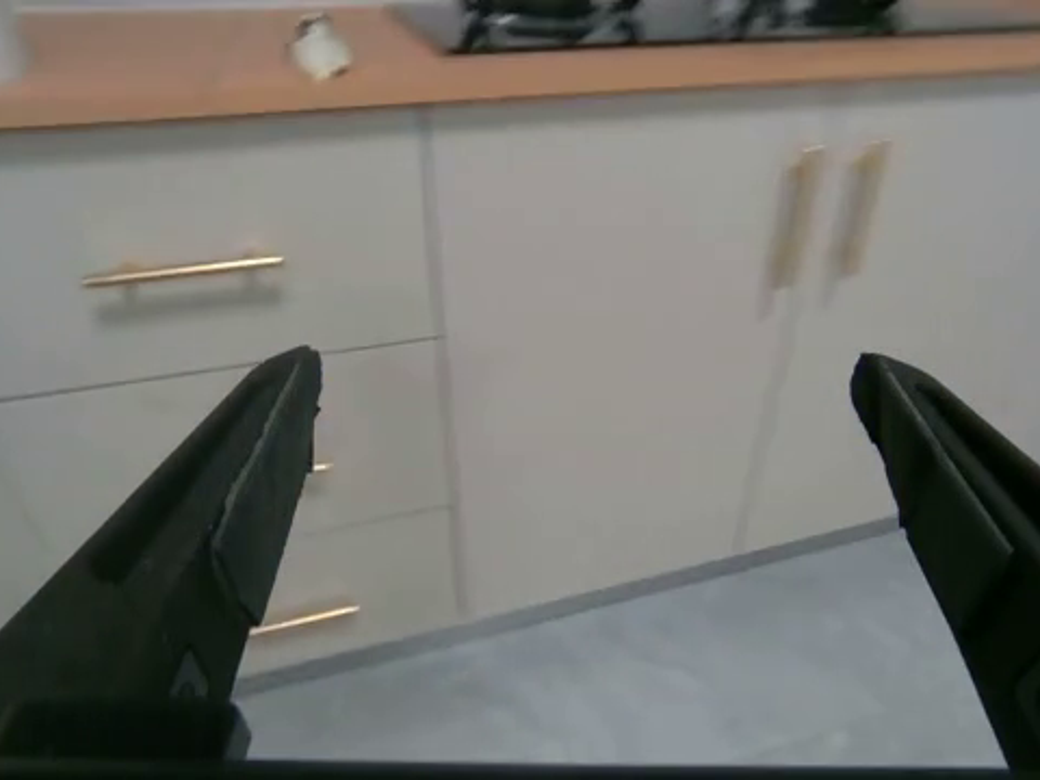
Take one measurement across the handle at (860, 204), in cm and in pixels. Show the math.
Real size ~ 16.5 cm
Edge pixels: (845, 277), (875, 141)
Size in pixels = sqrt((875 - 845)**2 + (277 - 141)**2) = 139 px
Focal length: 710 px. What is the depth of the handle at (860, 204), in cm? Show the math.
Distance from the camera = focal length * real size / size in pixels = 710 * 16.5 / 139 = 84.3 cm
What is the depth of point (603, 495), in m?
0.97
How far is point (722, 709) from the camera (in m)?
0.96
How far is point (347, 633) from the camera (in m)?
0.93
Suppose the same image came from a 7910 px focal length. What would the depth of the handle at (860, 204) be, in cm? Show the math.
Distance from the camera = focal length * real size / size in pixels = 7910 * 16.5 / 139 = 939.0 cm
